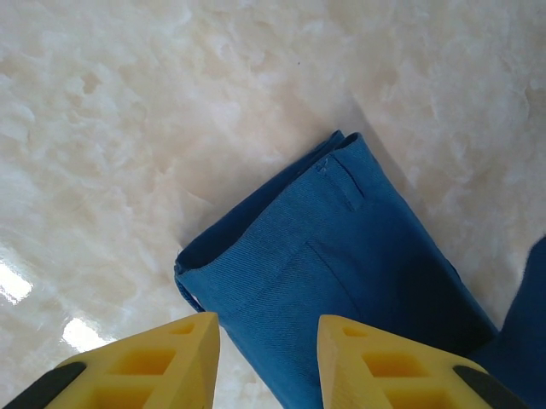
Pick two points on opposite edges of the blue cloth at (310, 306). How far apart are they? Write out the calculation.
Physical span ≈ 17.7 cm
Opposite edges: (243, 354), (423, 228)
Apparent span = √((423 − 243)² + (354 − 228)²) = 220 px
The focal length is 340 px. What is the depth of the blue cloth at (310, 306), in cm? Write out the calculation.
Depth = focal length × physical span / apparent span = 340 × 17.7 / 220 = 27.4 cm
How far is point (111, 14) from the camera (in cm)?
21.7
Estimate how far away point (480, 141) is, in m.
0.322
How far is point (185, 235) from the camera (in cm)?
25.5
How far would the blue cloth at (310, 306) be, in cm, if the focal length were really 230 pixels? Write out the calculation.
Depth = focal length × physical span / apparent span = 230 × 17.7 / 220 = 18.5 cm
